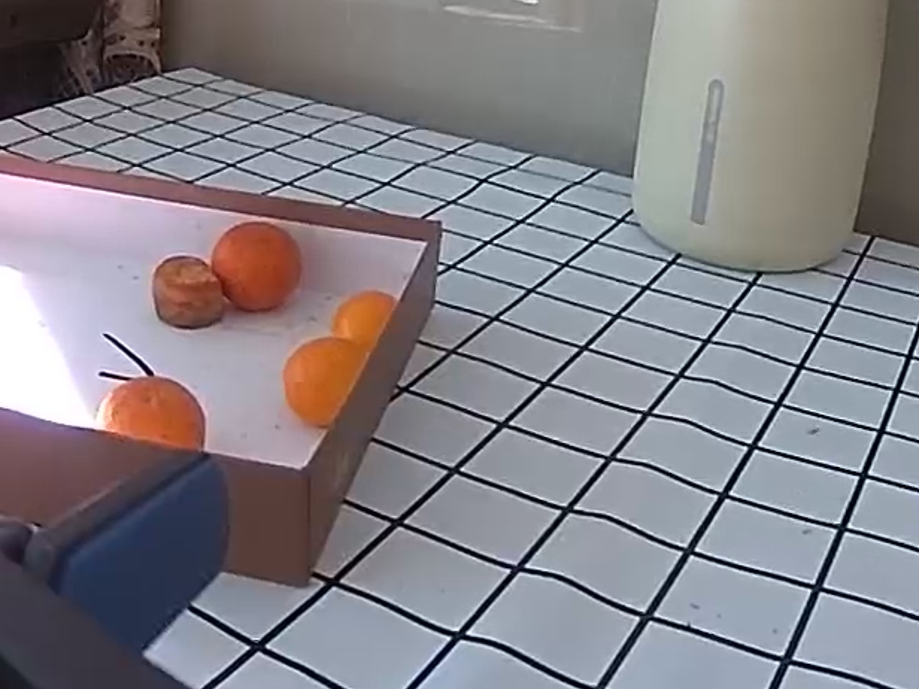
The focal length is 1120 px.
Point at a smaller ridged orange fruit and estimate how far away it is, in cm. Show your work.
Pixel: (308, 370)
Opposite edges: (296, 415), (340, 337)
Apparent size = sqrt((340 - 296)^2 + (415 - 337)^2) = 90 px
Actual size: about 3.5 cm
Distance = focal length * actual size / apparent size = 1120 * 3.5 / 90 = 43.6 cm
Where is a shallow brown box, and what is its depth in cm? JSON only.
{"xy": [26, 370], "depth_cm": 41.9}
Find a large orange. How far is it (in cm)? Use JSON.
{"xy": [258, 261], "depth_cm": 48.7}
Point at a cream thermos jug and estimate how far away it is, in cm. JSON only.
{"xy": [764, 73], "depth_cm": 57.4}
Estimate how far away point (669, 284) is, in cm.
58.7
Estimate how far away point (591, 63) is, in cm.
76.7
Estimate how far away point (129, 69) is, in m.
0.900
